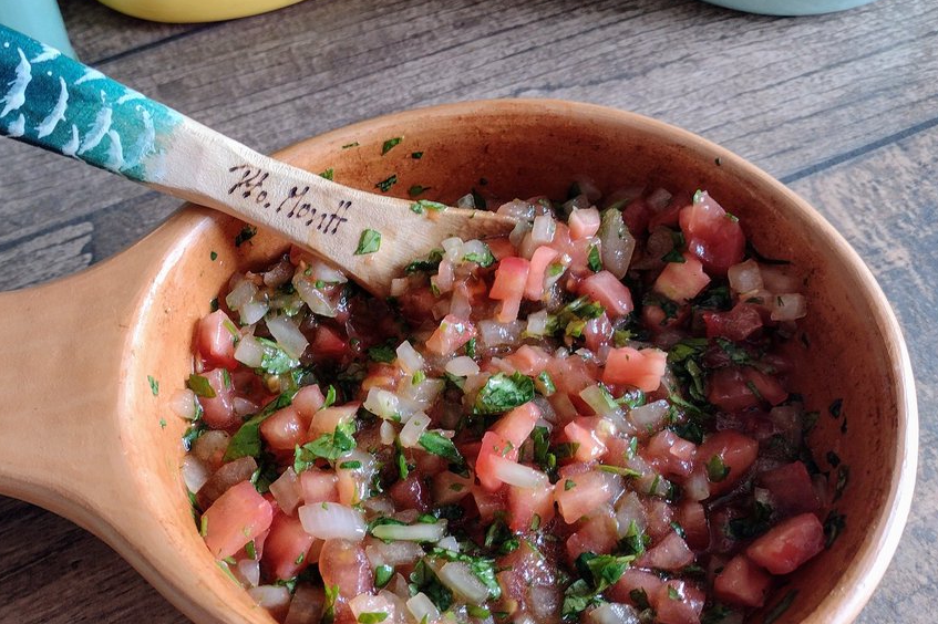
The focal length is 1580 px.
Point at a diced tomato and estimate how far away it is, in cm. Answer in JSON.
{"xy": [712, 234], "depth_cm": 34.2}
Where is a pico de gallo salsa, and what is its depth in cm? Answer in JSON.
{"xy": [514, 451], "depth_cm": 32.0}
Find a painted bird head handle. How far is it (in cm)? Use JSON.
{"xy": [116, 137], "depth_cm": 33.0}
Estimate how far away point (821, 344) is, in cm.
33.1
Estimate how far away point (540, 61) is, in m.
0.441
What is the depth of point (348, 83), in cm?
44.1
